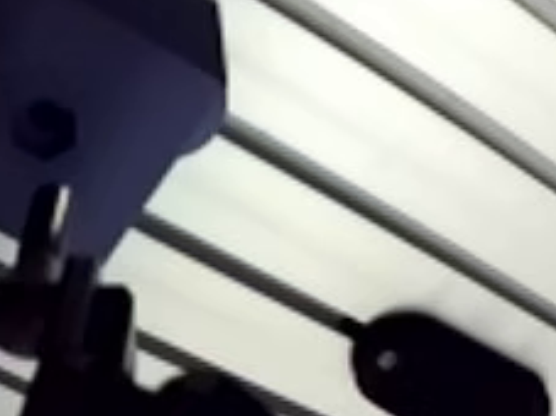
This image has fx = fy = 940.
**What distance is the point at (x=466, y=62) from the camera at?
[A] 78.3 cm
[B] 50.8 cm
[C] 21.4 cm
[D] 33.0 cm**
[D] 33.0 cm

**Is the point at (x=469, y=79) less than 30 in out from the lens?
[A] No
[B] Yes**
[B] Yes

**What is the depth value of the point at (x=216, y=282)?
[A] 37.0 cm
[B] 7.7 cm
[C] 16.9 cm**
[A] 37.0 cm

